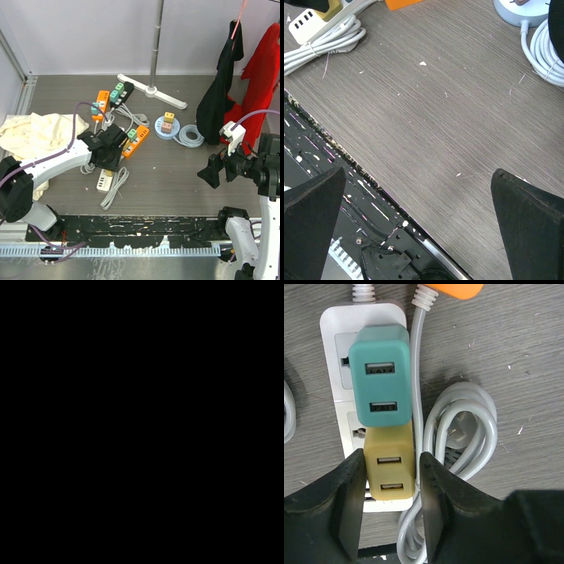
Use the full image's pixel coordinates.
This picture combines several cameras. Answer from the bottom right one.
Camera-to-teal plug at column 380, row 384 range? It's about 11.5 cm away.
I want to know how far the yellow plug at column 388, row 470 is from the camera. 12.8 cm from the camera.
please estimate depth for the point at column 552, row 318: About 17.6 cm from the camera.
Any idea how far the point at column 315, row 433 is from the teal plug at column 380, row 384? I'd say 11.6 cm.
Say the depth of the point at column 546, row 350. Estimated at 18.7 cm.
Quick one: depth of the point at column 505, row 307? Roughly 17.0 cm.
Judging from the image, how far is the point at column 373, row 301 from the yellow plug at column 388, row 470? About 10.1 cm.
